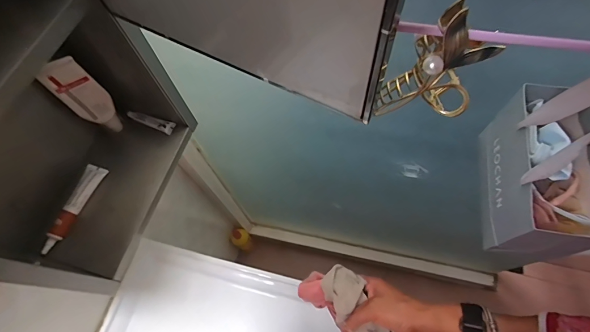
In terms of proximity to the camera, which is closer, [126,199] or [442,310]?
[442,310]

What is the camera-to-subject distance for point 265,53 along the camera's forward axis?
50.6 centimetres

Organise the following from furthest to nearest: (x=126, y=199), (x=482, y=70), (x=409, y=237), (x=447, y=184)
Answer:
(x=409, y=237)
(x=447, y=184)
(x=126, y=199)
(x=482, y=70)

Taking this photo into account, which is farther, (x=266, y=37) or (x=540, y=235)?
(x=266, y=37)

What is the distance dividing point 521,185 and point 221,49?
1.407 feet

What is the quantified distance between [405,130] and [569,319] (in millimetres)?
282

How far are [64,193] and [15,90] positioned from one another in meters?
0.24

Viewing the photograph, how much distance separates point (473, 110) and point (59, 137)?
0.51 meters

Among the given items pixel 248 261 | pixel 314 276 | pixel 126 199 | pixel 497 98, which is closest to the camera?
pixel 497 98

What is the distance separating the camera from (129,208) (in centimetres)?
46.1

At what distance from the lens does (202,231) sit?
3.106 feet

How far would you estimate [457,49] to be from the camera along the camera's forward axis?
0.22 meters

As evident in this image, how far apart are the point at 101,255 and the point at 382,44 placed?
0.42m

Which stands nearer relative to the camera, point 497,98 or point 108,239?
point 497,98

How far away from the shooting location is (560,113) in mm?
287

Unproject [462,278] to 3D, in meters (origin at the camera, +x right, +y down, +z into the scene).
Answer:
(0.572, 0.383, 1.173)

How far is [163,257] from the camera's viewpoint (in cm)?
67.5

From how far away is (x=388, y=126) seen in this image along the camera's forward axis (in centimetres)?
49.5

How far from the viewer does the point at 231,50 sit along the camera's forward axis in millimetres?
516

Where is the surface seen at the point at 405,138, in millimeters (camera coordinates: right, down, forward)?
(168, -43, 512)

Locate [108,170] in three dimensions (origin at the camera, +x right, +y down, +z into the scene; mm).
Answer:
(-254, 5, 484)

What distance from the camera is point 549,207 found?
0.33 meters

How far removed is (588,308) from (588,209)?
1216 mm
